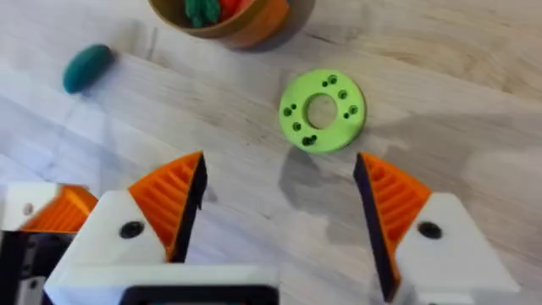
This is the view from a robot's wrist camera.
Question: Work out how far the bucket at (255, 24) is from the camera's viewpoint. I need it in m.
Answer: 0.295 meters.

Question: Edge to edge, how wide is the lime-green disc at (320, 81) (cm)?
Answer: 9.1 centimeters.

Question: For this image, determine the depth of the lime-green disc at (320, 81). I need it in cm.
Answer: 32.6 centimeters.

